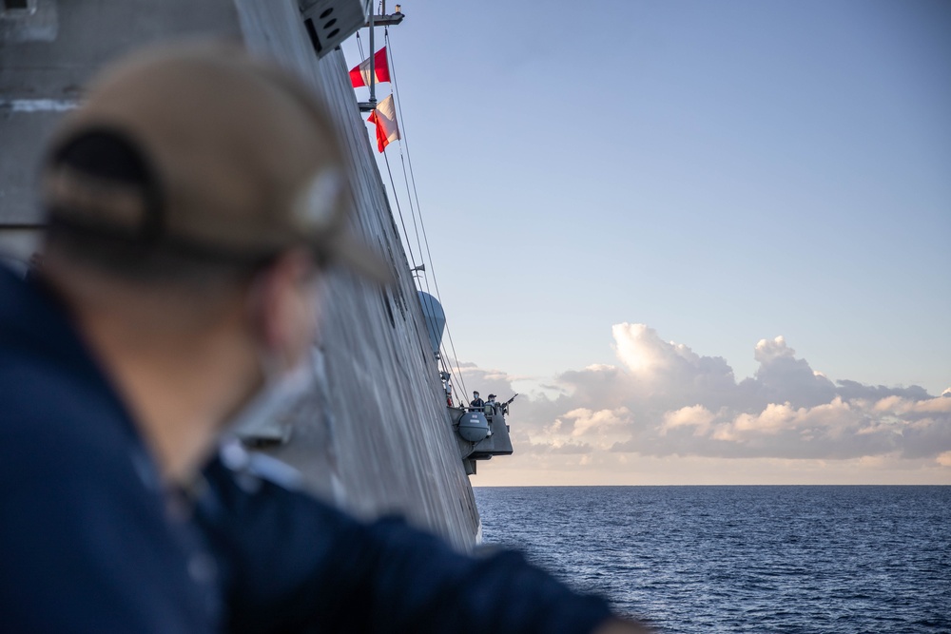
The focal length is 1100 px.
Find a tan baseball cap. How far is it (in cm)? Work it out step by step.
Position in the image: (212, 160)
Endpoints: (64, 120), (389, 265)
Apparent span = sqrt((389 - 64)**2 + (265 - 120)**2) = 356 px
True span ~ 24.0 cm
Distance = focal length * true span / apparent span = 1100 * 24.0 / 356 = 74.2 cm
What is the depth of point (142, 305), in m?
0.726
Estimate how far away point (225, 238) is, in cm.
73.6
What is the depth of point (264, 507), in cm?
99.6
